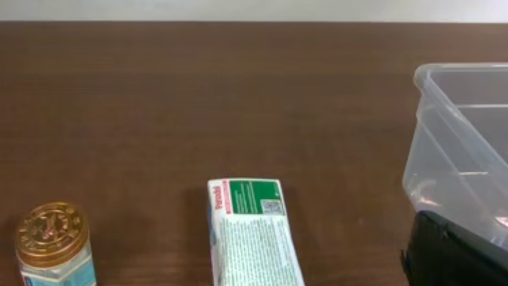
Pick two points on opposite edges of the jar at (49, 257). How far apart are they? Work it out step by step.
Real span: about 3.8 cm
Opposite edges: (19, 261), (90, 252)
Span in pixels = sqrt((90 - 19)^2 + (261 - 252)^2) = 72 px
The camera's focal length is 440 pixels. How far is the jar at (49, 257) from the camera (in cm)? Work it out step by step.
Depth = focal length * real span / span in pixels = 440 * 3.8 / 72 = 23.2 cm
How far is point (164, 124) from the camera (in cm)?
41.8
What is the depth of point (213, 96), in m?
0.46
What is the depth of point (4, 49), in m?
0.56
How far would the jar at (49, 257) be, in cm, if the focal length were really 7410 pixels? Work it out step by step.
Depth = focal length * real span / span in pixels = 7410 * 3.8 / 72 = 391.1 cm
